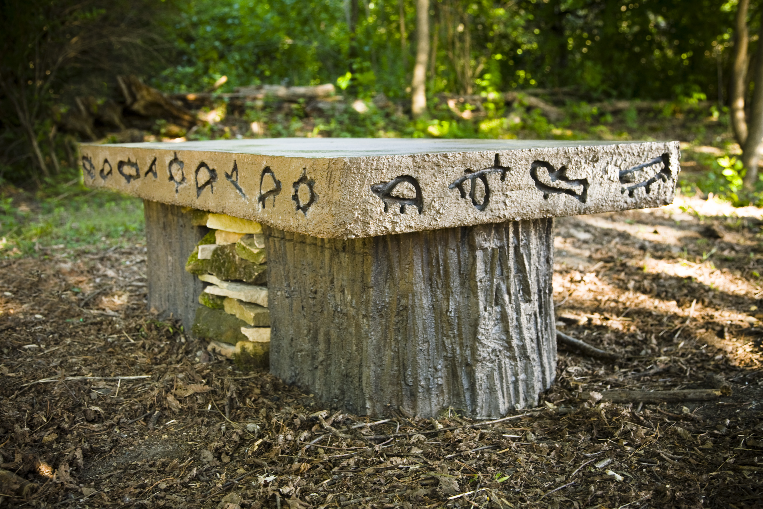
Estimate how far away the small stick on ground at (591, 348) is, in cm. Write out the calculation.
Opposite edges: (556, 334), (618, 359)
True size ≈ 30.2 cm
Size in the image = √((618 - 556)² + (359 - 334)²) = 67 px
Focal length ≈ 580 px
Distance = focal length × true size / size in the image = 580 × 30.2 / 67 = 261.4 cm
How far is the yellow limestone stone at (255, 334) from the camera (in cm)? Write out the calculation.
Opposite edges: (240, 331), (270, 332)
True size ≈ 12.3 cm
Size in the image = √((270 - 240)² + (332 - 331)²) = 30 px
Distance = focal length × true size / size in the image = 580 × 12.3 / 30 = 237.8 cm
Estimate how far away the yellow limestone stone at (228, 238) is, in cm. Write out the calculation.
Opposite edges: (215, 231), (243, 235)
True size ≈ 12.4 cm
Size in the image = √((243 - 215)² + (235 - 231)²) = 28 px
Distance = focal length × true size / size in the image = 580 × 12.4 / 28 = 256.9 cm
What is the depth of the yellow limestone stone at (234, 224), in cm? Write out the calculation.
Opposite edges: (207, 219), (261, 229)
True size ≈ 23.2 cm
Size in the image = √((261 - 207)² + (229 - 219)²) = 55 px
Distance = focal length × true size / size in the image = 580 × 23.2 / 55 = 244.7 cm
